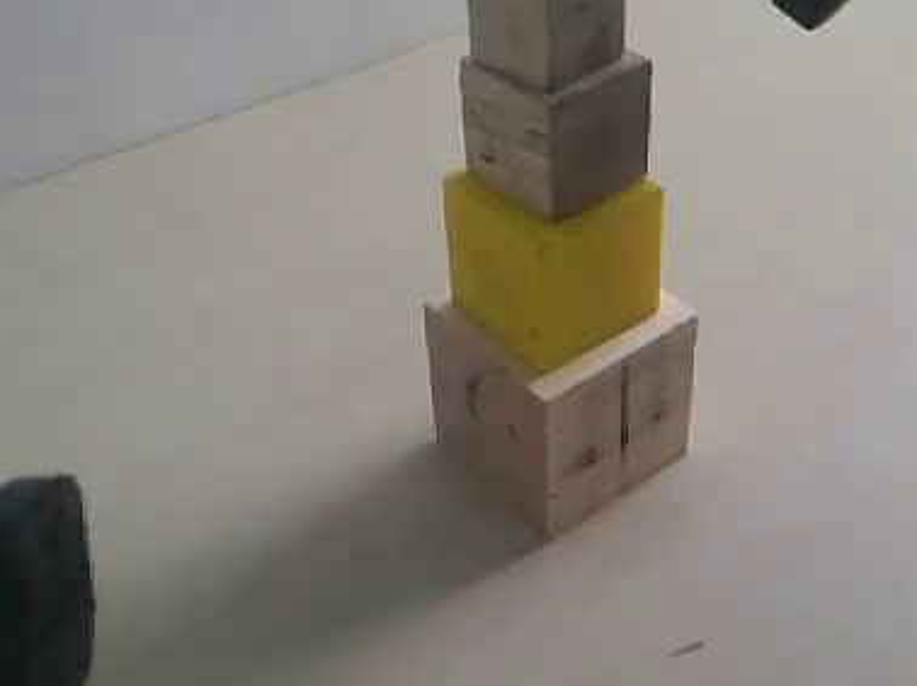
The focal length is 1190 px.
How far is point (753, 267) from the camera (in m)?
0.624
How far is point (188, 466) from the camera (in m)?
0.519
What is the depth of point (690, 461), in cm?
51.3
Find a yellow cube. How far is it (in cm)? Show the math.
Position in the image: (561, 284)
Edge pixels: (451, 270), (657, 278)
Size in the image = √((657 - 451)² + (278 - 270)²) = 206 px
Real size ≈ 8.0 cm
Depth = focal length × real size / size in the image = 1190 × 8.0 / 206 = 46.2 cm
